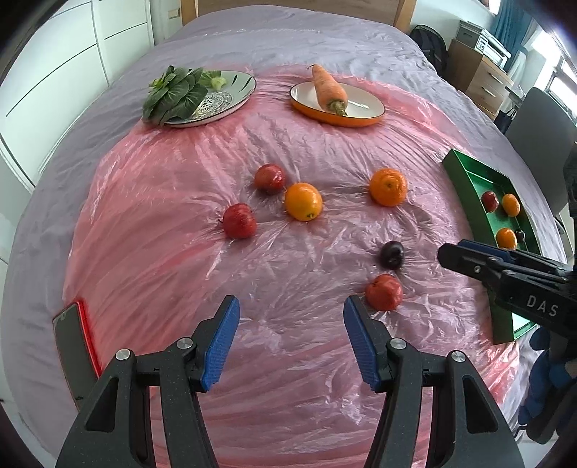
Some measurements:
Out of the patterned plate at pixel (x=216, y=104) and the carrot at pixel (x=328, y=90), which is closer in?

the carrot

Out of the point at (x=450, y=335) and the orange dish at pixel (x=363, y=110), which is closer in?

the point at (x=450, y=335)

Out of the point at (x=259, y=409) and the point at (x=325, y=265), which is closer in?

the point at (x=259, y=409)

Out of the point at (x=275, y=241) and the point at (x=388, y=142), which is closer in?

the point at (x=275, y=241)

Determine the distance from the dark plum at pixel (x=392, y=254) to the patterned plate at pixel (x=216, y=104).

37.2 cm

